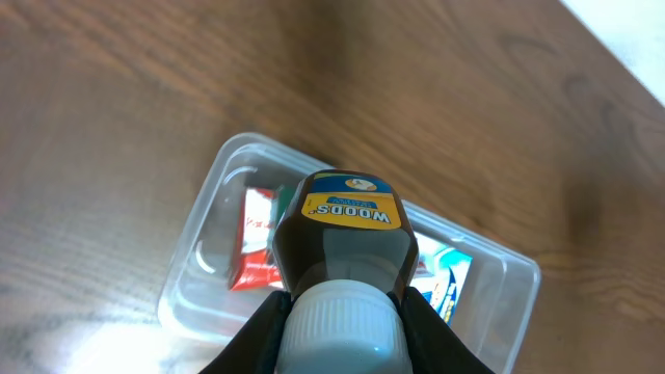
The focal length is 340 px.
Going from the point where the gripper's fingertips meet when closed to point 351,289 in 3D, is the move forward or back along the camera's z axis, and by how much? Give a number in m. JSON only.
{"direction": "back", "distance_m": 0.019}

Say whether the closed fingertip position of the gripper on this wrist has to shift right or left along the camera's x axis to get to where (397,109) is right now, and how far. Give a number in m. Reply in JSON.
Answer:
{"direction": "right", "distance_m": 0.069}

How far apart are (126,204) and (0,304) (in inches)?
4.27

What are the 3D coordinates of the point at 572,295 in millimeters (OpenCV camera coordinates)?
(363, 165, 512)

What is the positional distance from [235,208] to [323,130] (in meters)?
0.113

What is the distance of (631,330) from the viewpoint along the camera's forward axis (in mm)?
585

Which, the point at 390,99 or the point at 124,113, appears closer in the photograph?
the point at 124,113

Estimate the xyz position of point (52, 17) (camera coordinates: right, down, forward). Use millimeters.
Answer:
(-209, -126, 247)

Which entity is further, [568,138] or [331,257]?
[568,138]

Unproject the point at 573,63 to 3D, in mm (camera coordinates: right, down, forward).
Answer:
(340, -177, 477)

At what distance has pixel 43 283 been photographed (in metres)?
0.255

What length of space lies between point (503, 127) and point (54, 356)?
1.685 ft

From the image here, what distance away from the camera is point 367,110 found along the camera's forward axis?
0.354 meters

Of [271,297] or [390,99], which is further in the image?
[390,99]

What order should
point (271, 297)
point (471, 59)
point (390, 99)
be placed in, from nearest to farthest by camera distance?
point (271, 297) < point (390, 99) < point (471, 59)

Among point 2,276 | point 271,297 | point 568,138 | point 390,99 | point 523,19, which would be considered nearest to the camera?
point 271,297

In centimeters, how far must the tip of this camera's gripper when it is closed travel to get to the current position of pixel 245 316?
25.4

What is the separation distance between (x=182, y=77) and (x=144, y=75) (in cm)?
2.8

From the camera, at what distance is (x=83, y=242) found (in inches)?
10.38

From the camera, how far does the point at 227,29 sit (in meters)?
0.294

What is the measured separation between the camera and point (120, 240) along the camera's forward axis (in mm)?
274

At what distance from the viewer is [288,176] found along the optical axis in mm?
325

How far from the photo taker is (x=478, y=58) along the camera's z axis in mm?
408

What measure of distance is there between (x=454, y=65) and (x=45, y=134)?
0.399 metres

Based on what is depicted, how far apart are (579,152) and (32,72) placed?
2.089ft

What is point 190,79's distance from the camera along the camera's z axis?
286 millimetres

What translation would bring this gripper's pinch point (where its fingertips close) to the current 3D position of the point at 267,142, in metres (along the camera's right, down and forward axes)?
(-0.062, -0.076, 0.220)
